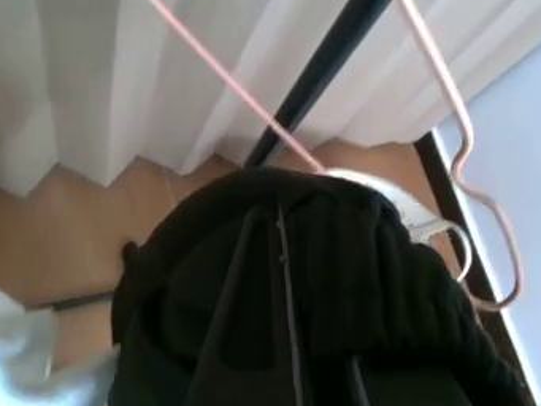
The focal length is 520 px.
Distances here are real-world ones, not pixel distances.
The distance separating pixel (299, 16) and pixel (360, 76) is roughly 30 cm.
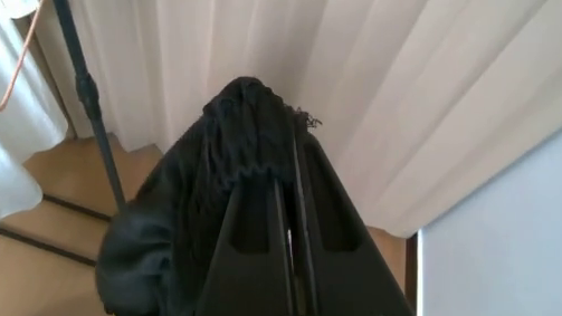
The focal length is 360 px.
The distance separating pixel (135, 118) and pixel (131, 97) is roughly 12 cm.
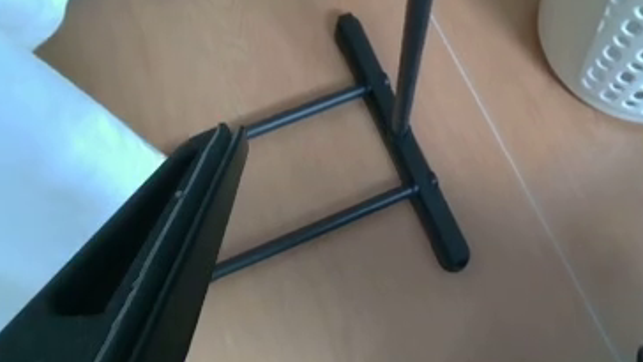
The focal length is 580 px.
The distance separating pixel (626, 136) and pixel (336, 228) is roughly 45 cm.
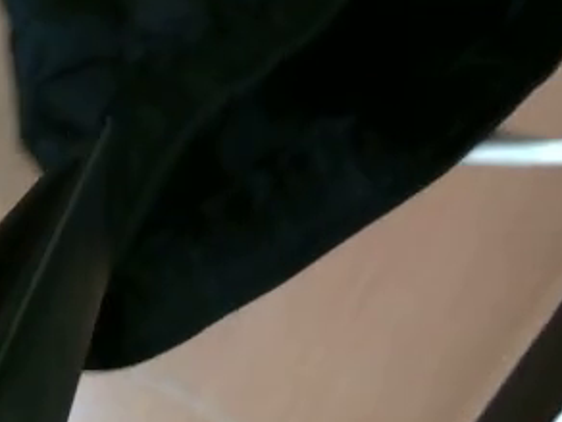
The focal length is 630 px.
The distance separating pixel (518, 288) and pixel (310, 361) is roughly 24 cm.
